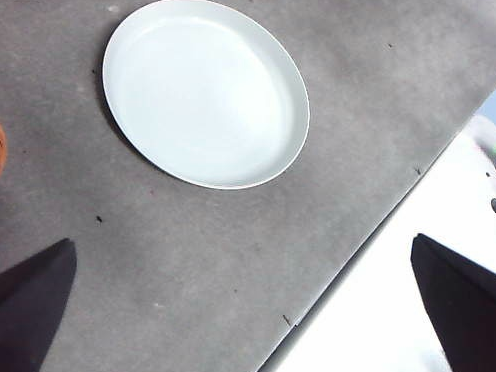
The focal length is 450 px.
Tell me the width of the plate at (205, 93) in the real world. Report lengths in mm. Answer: 186 mm
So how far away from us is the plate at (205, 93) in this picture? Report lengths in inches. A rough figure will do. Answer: 16 in
